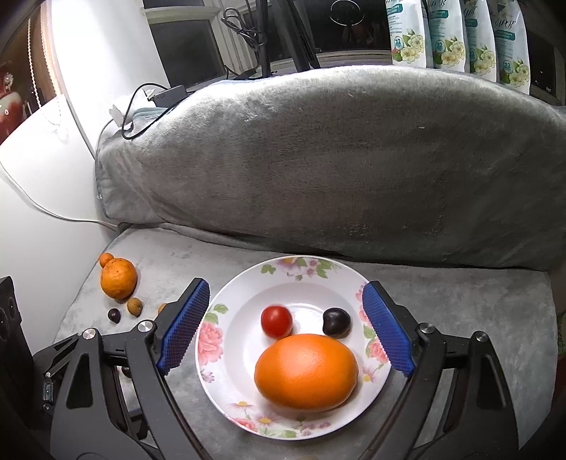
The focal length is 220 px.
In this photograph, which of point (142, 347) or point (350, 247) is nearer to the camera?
point (142, 347)

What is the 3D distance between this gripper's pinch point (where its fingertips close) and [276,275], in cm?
9.9

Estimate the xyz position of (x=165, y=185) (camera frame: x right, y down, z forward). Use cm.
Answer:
(-16.4, -5.3, 26.6)

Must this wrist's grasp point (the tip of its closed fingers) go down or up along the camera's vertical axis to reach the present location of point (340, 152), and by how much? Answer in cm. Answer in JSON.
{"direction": "up", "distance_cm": 9.2}

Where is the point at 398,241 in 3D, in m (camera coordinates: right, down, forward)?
(0.118, 0.019, 0.202)

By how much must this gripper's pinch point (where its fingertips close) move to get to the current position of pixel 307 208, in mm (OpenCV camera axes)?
(21, -51, 79)

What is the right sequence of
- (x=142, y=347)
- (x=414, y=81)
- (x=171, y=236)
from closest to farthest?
1. (x=142, y=347)
2. (x=414, y=81)
3. (x=171, y=236)

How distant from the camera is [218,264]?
28.7cm

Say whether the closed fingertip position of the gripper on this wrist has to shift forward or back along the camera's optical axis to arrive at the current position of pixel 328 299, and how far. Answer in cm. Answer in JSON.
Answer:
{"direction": "forward", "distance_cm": 7.2}

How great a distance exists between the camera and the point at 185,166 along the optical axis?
226 millimetres

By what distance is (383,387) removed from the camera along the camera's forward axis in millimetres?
133

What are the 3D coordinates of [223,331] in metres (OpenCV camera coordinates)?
(-0.061, 0.109, 0.194)

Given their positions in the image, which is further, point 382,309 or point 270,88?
point 270,88

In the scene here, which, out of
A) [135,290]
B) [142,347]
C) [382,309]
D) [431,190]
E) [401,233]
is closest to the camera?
[142,347]

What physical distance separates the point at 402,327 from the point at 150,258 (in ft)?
1.268

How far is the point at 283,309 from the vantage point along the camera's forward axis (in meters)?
0.186

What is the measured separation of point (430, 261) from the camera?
20.2 cm

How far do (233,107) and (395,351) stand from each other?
0.663 feet

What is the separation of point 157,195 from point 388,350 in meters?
0.355

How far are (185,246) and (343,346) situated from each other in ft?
0.944

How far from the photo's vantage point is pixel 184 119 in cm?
19.4

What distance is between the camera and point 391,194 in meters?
0.169

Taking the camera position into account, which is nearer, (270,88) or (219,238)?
(270,88)

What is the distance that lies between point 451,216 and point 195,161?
264mm

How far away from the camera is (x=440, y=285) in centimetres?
18.3

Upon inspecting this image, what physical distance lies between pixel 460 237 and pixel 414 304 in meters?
0.083

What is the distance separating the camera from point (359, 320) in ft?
0.566
